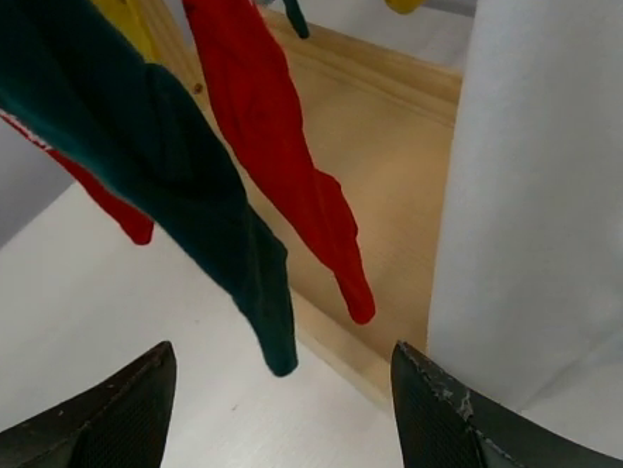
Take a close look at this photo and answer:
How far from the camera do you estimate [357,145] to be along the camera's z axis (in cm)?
50.1

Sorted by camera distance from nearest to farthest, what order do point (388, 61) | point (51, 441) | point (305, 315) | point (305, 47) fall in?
1. point (51, 441)
2. point (305, 315)
3. point (388, 61)
4. point (305, 47)

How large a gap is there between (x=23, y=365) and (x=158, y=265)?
0.147 metres

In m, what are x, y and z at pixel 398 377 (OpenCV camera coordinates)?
(0.023, 0.038, 0.146)

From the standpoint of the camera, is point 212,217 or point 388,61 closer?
point 212,217

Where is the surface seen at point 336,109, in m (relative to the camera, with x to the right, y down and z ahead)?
(0.023, -0.118, 0.538)

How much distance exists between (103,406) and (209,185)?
0.332ft

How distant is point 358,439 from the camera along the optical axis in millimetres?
345

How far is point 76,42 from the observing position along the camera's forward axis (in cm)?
14.6

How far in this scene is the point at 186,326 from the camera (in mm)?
440

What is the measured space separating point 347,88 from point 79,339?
1.120 feet

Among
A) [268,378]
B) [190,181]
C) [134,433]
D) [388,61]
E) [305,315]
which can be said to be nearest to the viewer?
[134,433]

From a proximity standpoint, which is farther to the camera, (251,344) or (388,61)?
(388,61)

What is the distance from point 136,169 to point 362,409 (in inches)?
9.80

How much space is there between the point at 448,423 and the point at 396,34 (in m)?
0.553

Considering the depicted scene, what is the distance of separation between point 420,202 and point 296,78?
0.223 meters

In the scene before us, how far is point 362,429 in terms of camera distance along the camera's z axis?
348 millimetres

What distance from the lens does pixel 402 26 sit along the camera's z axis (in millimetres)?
598

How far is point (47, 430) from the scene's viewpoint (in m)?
0.084

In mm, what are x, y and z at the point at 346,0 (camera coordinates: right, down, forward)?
(39, -269, 661)

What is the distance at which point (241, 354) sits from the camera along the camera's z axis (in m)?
0.410

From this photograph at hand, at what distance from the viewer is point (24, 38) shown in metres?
0.134

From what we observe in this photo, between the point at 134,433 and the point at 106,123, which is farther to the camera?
the point at 106,123
